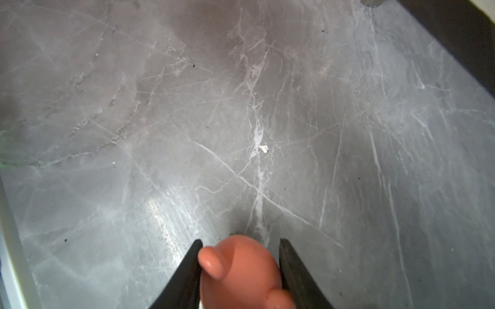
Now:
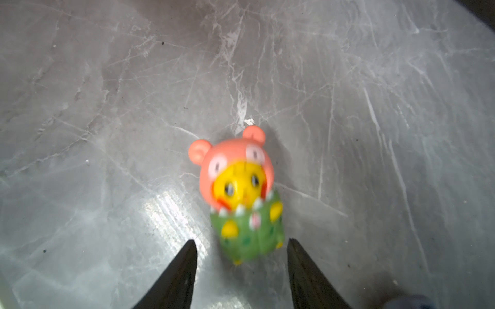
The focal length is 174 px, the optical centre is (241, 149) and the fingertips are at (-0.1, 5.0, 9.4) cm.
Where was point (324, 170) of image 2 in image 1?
[326, 202]
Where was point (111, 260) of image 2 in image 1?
[125, 257]
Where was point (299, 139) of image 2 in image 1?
[307, 170]
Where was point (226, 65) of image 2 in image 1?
[248, 93]
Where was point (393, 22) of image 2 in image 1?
[402, 76]
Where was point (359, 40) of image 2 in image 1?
[370, 88]
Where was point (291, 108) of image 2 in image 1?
[303, 141]
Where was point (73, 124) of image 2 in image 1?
[105, 127]
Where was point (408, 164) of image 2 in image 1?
[404, 208]
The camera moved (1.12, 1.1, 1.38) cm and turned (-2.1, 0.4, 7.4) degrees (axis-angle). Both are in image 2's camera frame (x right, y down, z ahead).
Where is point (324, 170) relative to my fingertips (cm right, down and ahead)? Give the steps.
In image 1: (326, 202)
Lens distortion: small, but non-square pixels can throw off triangulation
Depth by eye ~ 12.4 cm
Right of the camera = (x - centre x) * depth / focal length = (324 - 241) * 12.4 / 174 = 5.9 cm
Down from the camera = (y - centre y) * depth / focal length = (170 - 149) * 12.4 / 174 = 1.5 cm
From the fingertips = (right, down, depth) - fingertips = (5.9, 1.5, 12.4) - (-0.1, 5.0, 9.4) = (6.0, -3.5, 3.0) cm
If I closed now, would that point be between the fingertips? no
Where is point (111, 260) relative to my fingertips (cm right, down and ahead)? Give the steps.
In image 1: (125, 257)
Lens distortion: small
Without the rotation = (125, 257) rotated by (2.1, -0.4, -7.4) degrees = (140, 263)
Parallax in x = 140 - 111 = 29 px
Pixels from centre = 140 - 241 = -101 px
Depth = (focal length * move right - pixels from centre * move ahead) / parallax = (174 * 1.12 - (-101) * 1.38) / 29 = (194.88 - (-139.38)) / 29 = 334.26 / 29 = 11.5 cm
Right of the camera ~ -8.6 cm
Down from the camera ~ 6.9 cm
From the fingertips = (right, down, depth) - fingertips = (-8.6, 6.9, 11.5) - (-0.1, 5.0, 9.4) = (-8.5, 1.9, 2.1) cm
If I closed now, would that point be between the fingertips? no
